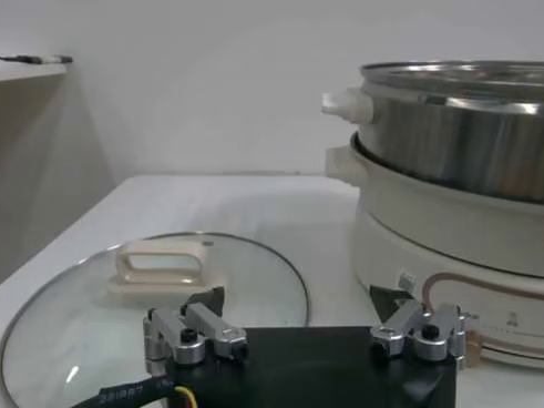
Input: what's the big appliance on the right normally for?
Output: It's normally used for cooking or steaming food.
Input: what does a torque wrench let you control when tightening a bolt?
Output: how much torque is applied
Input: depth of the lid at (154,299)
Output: I'd say 37.3 cm.
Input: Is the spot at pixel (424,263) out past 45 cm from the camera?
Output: no
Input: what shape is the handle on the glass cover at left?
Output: rounded rectangular loop
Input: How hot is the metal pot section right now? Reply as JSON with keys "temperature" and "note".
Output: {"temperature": null, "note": "can't tell temperature from the photo"}
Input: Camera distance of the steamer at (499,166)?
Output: The steamer at (499,166) sits about 23.2 cm away.
